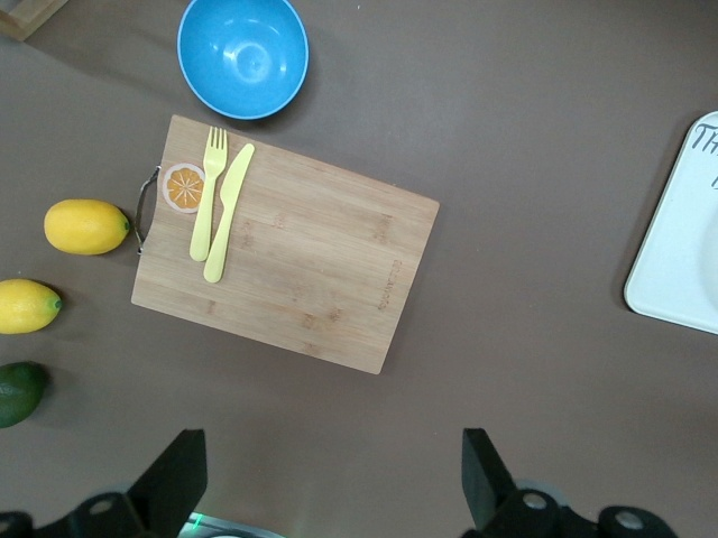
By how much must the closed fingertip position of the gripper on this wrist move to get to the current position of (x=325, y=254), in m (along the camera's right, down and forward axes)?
(-0.035, -0.085, 0.369)

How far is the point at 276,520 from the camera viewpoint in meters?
0.616

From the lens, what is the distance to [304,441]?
1.948 feet

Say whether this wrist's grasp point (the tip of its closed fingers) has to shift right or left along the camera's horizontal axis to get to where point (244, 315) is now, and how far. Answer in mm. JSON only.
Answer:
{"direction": "left", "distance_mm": 138}

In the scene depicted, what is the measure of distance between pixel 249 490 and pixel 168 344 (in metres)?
0.236

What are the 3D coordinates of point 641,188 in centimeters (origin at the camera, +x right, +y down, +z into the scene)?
(35.1, -10.7, 54.3)

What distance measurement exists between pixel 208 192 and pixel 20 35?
0.255 metres

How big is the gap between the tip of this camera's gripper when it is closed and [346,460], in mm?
480

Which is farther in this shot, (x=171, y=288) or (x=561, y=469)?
(x=561, y=469)

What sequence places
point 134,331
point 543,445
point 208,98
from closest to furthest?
1. point 208,98
2. point 134,331
3. point 543,445

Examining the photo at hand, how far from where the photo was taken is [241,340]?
1.839 ft

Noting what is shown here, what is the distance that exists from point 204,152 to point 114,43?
0.155 metres

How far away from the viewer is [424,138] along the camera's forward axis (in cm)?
52.0

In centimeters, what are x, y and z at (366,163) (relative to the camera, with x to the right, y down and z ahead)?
(0.4, -13.3, 52.3)

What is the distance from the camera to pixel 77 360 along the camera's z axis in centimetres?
55.7

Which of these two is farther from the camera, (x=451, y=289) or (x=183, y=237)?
(x=451, y=289)

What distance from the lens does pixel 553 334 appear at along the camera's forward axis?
57.8 cm

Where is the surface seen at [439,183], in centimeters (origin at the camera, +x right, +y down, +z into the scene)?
(9.4, -11.1, 53.2)

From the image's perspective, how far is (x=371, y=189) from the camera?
0.520 meters

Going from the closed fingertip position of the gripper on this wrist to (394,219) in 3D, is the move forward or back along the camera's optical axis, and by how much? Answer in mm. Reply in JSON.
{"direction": "forward", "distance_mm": 364}

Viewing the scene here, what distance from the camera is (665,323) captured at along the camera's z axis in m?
0.582

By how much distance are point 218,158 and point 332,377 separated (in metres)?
0.308

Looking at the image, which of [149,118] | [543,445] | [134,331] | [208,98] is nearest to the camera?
[208,98]

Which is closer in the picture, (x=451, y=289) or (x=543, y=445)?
(x=451, y=289)

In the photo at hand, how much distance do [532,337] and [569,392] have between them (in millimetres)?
100

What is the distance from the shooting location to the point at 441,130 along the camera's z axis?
0.519 metres

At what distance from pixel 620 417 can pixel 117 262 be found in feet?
2.314
